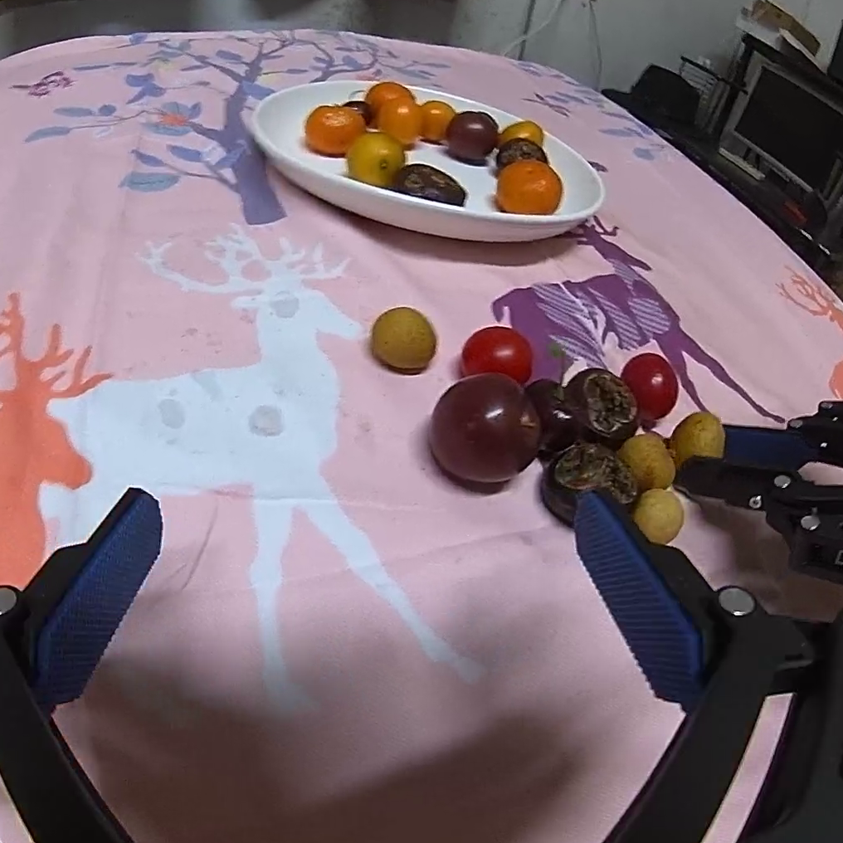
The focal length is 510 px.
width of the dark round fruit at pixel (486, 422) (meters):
0.038
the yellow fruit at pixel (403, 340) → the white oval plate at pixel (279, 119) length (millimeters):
232
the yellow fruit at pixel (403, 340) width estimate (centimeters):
2.8
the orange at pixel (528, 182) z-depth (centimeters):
29.6
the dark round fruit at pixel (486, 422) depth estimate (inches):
6.5
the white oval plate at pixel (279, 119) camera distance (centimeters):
34.5
